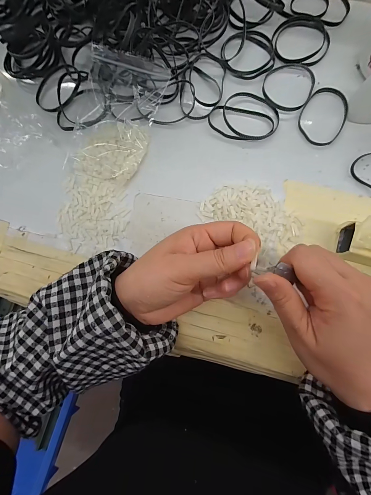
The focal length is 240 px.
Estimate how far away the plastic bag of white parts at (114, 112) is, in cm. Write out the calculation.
Edges: (132, 54), (97, 179)
Actual size ≈ 14.7 cm
Size in the image = √((132 − 97)² + (179 − 54)²) = 130 px
Distance from the camera = focal length × actual size / size in the image = 240 × 14.7 / 130 = 27.1 cm
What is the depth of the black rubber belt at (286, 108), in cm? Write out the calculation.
Edges: (261, 87), (314, 87)
Actual size ≈ 6.0 cm
Size in the image = 314 − 261 = 53 px
Distance from the camera = focal length × actual size / size in the image = 240 × 6.0 / 53 = 27.2 cm
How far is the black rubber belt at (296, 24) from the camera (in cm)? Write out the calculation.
Edges: (271, 40), (330, 40)
Actual size ≈ 6.9 cm
Size in the image = 330 − 271 = 59 px
Distance from the camera = focal length × actual size / size in the image = 240 × 6.9 / 59 = 28.1 cm
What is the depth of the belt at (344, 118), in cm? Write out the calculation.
Edges: (322, 87), (322, 146)
Actual size ≈ 6.5 cm
Size in the image = 146 − 87 = 59 px
Distance from the camera = focal length × actual size / size in the image = 240 × 6.5 / 59 = 26.4 cm
